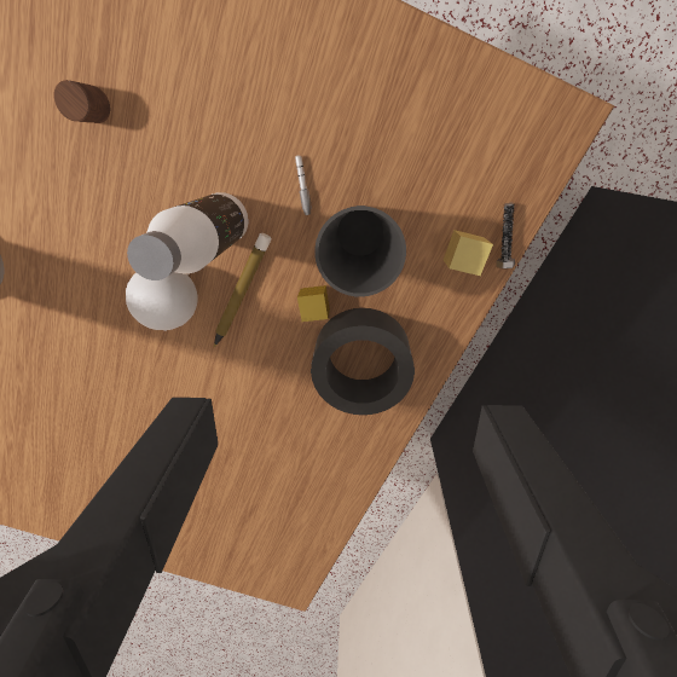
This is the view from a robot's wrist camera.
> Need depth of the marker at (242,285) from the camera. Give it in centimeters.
41.7 cm
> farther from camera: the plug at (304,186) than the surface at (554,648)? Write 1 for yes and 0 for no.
0
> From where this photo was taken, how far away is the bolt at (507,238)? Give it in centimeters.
38.4 cm
